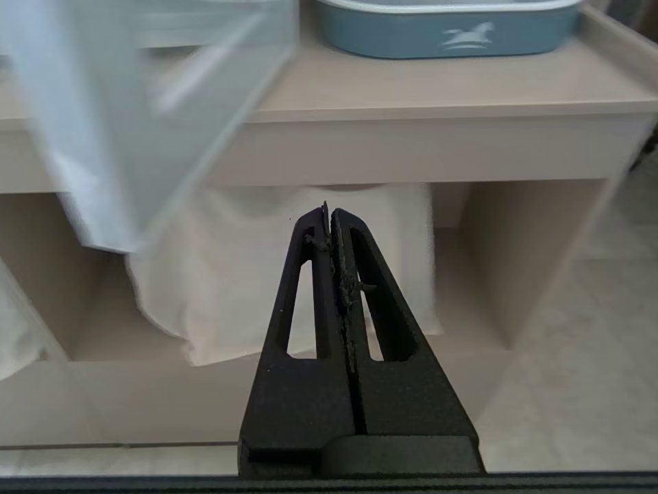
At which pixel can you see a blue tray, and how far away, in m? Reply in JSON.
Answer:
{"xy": [447, 30], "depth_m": 0.535}

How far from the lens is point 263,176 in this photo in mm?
516

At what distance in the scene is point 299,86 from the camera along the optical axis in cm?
49.5

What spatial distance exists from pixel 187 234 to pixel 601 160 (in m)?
0.57

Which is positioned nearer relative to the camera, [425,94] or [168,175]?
[168,175]

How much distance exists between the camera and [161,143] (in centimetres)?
27.3

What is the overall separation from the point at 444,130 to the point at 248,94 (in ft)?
0.71

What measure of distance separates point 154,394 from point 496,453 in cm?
81.7

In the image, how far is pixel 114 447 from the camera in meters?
1.04

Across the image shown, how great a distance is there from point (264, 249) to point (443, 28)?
40.0cm

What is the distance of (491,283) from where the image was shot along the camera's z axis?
89.9 cm

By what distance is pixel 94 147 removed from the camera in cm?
21.9

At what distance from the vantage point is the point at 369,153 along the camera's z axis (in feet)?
1.67

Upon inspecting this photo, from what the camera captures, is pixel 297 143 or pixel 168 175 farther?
pixel 297 143

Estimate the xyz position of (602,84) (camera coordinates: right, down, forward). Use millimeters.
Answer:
(301, -180, 516)

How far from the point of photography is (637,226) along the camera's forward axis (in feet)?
5.48

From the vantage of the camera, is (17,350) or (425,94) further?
(17,350)

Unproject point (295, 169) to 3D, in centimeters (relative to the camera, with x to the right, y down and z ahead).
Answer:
(-3.9, -9.0, 51.5)
